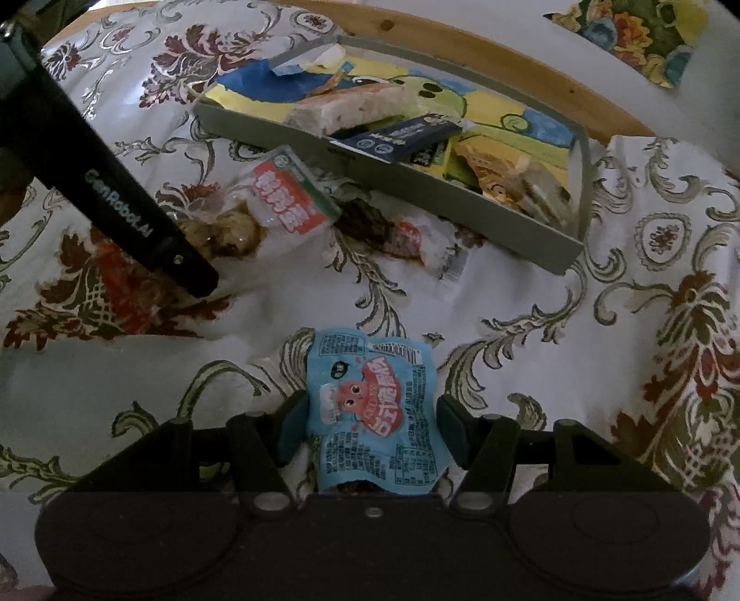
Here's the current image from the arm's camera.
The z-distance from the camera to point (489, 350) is 8.1 in.
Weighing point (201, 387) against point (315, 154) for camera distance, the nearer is point (201, 387).
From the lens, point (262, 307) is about 7.8 in away.
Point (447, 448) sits 5.0 in from the camera.
